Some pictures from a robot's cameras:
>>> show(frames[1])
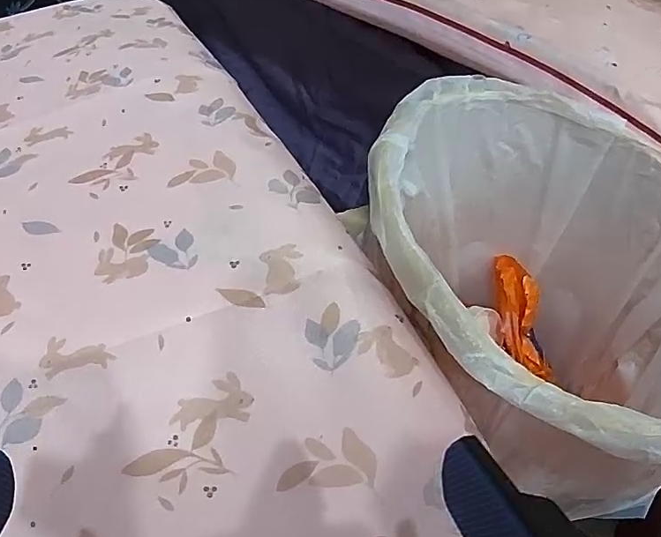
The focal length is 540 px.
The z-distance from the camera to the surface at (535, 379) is 18.7 centimeters.
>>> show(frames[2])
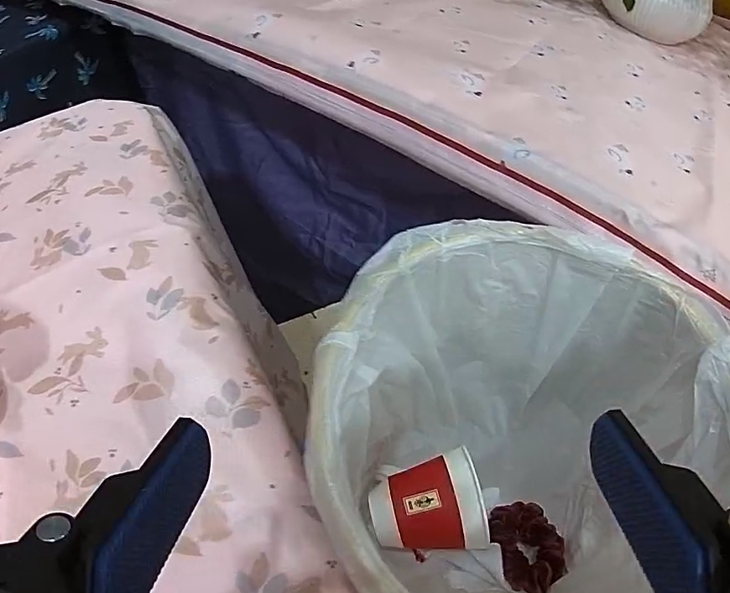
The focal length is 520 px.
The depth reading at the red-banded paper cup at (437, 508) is 37.0 centimeters.
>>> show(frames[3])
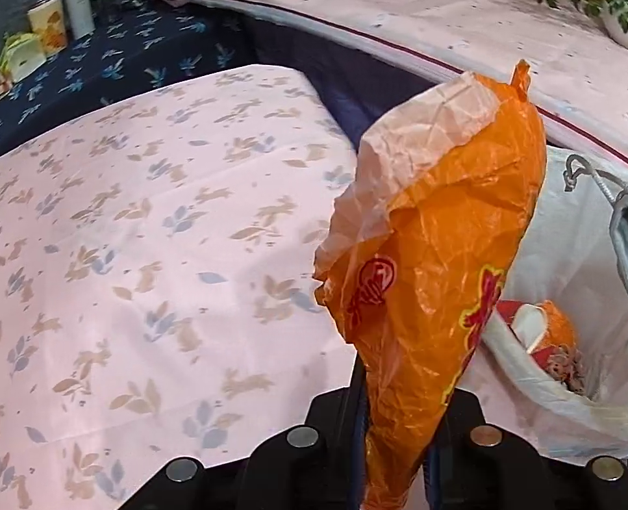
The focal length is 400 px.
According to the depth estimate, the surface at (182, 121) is 37.7 centimeters from the camera.
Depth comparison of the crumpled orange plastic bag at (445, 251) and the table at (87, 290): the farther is the table.
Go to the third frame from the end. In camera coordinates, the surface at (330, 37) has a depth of 61.1 centimeters.
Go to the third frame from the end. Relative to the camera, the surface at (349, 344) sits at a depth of 20.6 centimeters.
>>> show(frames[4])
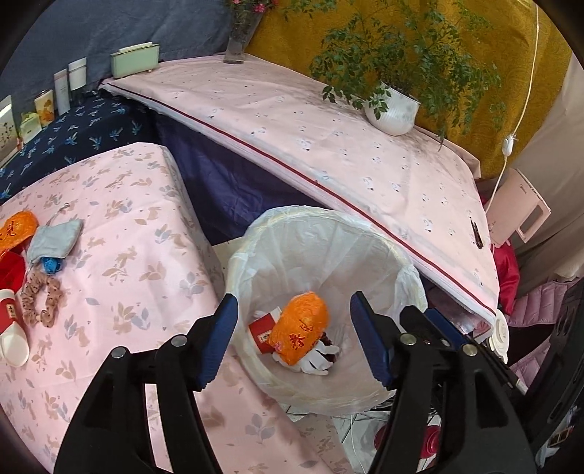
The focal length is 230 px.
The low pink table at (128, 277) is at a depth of 19.2 centimeters.
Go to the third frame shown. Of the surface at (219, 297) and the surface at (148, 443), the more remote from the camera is the surface at (219, 297).
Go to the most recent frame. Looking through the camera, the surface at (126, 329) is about 16.1 centimeters away.
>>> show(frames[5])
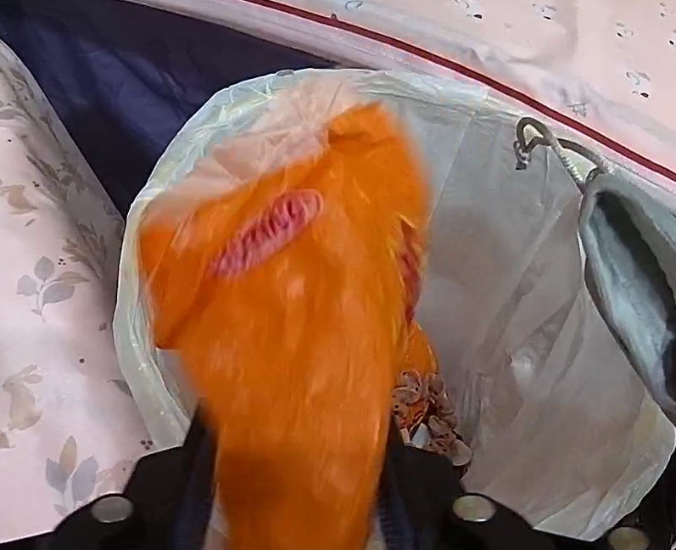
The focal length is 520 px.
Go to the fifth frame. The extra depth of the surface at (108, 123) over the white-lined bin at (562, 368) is 43.3 centimeters.
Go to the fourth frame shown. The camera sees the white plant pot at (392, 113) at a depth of 50.7 centimeters.
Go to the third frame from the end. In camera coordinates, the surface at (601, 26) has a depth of 52.7 centimeters.
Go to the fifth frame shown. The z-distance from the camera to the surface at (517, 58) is 27.2 centimeters.
